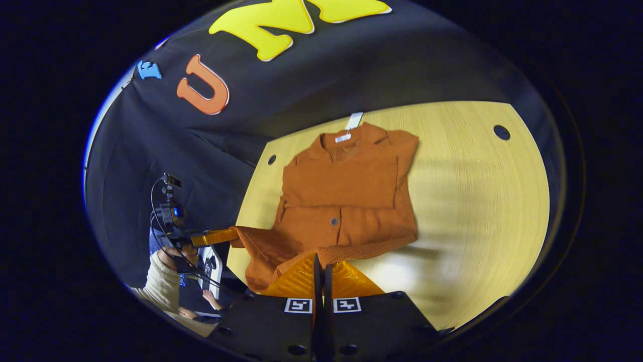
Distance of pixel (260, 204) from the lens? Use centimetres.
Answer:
63.1 centimetres
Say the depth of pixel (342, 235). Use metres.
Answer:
0.352 metres
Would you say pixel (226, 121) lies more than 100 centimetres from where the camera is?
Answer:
No
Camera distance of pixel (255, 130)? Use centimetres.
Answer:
69.9 centimetres
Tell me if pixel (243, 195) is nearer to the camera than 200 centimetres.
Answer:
Yes
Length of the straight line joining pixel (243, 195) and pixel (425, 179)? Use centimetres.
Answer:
112.6 centimetres
